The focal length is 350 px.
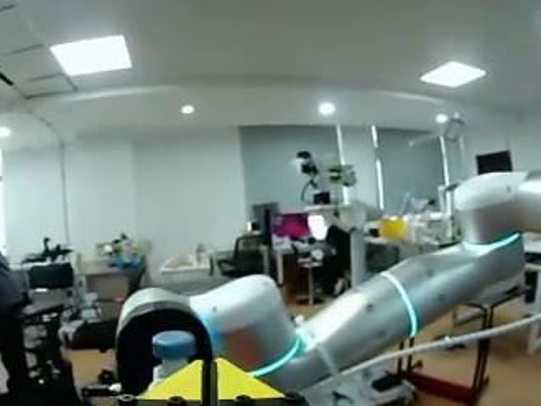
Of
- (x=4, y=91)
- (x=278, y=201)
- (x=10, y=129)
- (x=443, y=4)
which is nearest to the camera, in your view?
(x=443, y=4)

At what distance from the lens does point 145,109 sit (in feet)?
12.500

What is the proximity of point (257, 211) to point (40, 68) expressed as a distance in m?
3.606

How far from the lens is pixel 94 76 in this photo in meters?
2.852

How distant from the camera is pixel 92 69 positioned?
8.443 ft

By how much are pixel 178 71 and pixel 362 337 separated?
3289 mm

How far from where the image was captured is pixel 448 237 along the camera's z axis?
4271 mm

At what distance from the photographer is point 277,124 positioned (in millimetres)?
5376

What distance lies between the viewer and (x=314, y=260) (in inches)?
181.15

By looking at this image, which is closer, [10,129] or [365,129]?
[10,129]

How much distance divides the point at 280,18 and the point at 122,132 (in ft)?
10.377

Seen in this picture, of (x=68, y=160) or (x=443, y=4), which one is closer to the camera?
(x=443, y=4)

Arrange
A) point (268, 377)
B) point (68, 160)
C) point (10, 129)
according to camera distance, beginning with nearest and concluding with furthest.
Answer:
point (268, 377)
point (10, 129)
point (68, 160)

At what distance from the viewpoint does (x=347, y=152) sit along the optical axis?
5880 millimetres

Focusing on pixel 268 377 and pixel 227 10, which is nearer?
pixel 268 377

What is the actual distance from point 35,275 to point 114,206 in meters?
2.832

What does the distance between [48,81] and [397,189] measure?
5.515 metres

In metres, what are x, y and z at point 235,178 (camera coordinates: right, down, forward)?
(-0.509, -0.368, 5.197)

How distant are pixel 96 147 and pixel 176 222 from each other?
162.5cm

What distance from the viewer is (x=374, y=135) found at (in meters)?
5.998

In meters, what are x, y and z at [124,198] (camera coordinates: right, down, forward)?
(-2.040, -0.089, 4.603)

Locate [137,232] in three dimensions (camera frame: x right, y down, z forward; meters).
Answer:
(-1.863, 0.407, 4.649)

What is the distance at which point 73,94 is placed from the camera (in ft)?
9.822
